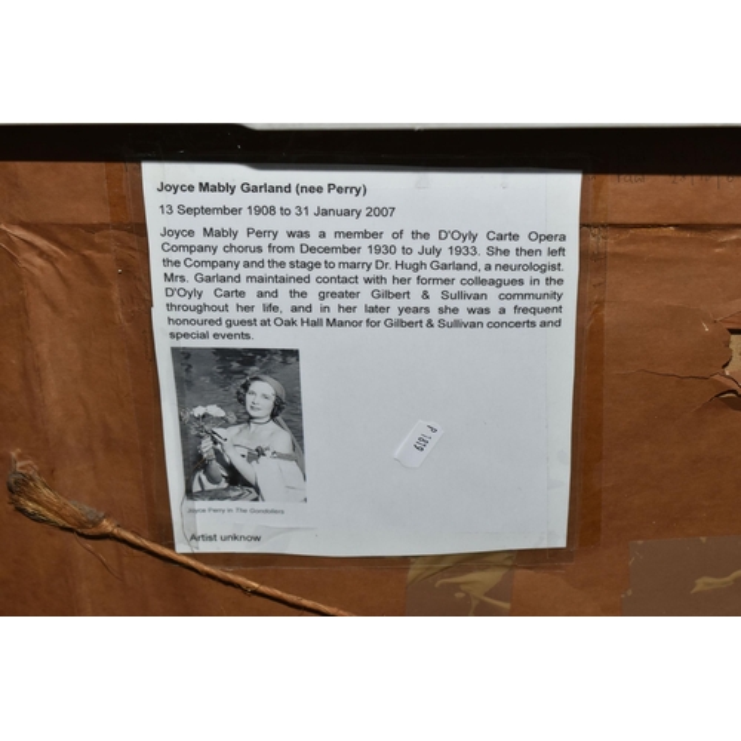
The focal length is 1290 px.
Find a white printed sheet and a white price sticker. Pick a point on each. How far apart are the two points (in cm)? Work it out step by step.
White printed sheet: pixel (363, 356), depth ≈ 53.3 cm
White price sticker: pixel (418, 443), depth ≈ 54.7 cm
Gap across the image ≈ 4.4 cm
Depth gap = 54.7 − 53.3 = 1.4 cm
Straight-line distance = √(gap across the image² + depth gap²) = √(4.4² + 1.4²) = 4.6 cm
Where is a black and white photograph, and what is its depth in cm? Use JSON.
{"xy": [240, 424], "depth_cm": 54.8}
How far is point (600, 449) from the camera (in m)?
0.550
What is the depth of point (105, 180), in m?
0.513
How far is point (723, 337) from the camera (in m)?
0.532
